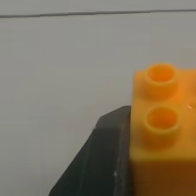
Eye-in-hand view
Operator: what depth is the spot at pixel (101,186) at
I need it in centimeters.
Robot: 6.3 centimeters
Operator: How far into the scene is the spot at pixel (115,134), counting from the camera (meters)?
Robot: 0.075 meters
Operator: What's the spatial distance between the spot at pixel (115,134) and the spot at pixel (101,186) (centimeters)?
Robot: 1.5 centimeters
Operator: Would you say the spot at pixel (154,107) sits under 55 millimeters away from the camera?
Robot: no
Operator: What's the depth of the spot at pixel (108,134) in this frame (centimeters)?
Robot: 7.6 centimeters
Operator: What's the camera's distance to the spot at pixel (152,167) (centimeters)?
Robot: 7.5 centimeters
